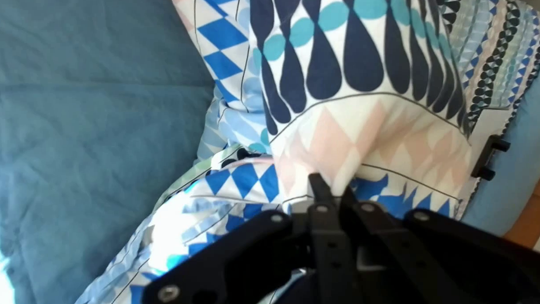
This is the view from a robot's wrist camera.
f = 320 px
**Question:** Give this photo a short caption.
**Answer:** Gripper handling patterned fabric

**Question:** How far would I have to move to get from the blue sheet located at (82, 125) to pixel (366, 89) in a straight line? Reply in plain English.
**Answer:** It's about 25.6 cm.

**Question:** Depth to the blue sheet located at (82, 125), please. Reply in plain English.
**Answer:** 29.3 cm.

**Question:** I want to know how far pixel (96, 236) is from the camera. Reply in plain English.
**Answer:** Around 34.7 cm.

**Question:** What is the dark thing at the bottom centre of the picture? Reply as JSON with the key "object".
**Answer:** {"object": "robot gripper"}

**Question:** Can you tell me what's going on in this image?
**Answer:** A black gripper is reaching into a bunched-up piece of patterned fabric lying beside a plain blue-grey cloth.

